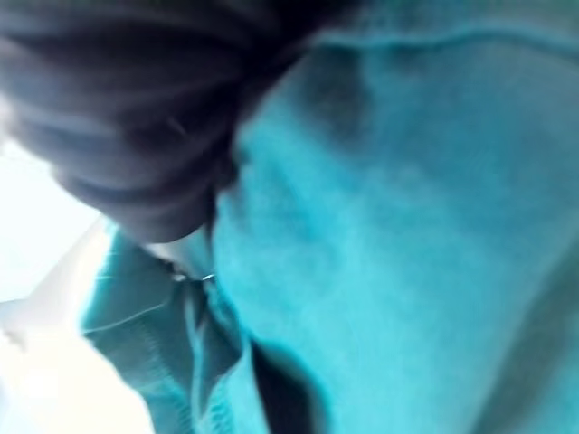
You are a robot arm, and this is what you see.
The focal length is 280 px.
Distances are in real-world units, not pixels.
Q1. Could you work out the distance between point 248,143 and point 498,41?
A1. Approx. 4.7 cm.

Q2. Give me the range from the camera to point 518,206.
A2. Approx. 4.7 cm.

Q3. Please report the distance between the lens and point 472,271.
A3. Approx. 5.0 cm.

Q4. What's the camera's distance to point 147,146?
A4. Approx. 6.2 cm.

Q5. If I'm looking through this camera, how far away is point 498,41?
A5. Approx. 4.6 cm.

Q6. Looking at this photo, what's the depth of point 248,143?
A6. Approx. 6.3 cm.

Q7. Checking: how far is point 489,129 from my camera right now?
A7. Approx. 4.8 cm.

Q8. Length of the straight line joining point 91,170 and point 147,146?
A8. Approx. 1.5 cm.

